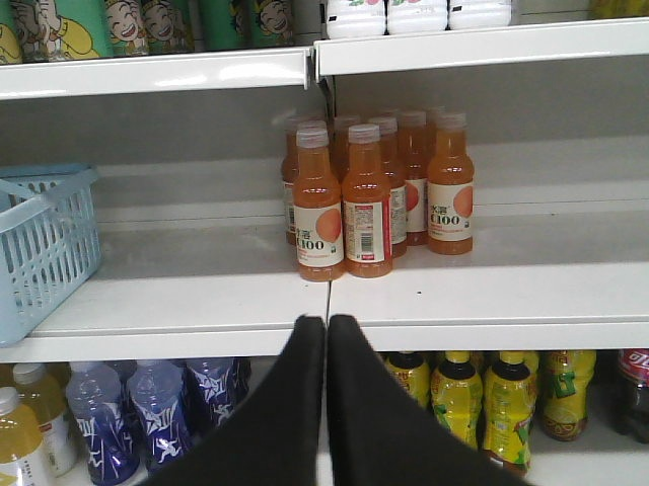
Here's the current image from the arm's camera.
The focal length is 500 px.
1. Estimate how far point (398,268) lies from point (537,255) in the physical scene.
19.6 centimetres
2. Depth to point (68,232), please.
66.2 centimetres
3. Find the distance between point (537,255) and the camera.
69.3 centimetres
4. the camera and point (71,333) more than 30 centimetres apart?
Yes
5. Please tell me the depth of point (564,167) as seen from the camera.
82.2 centimetres
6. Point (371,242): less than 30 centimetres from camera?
No
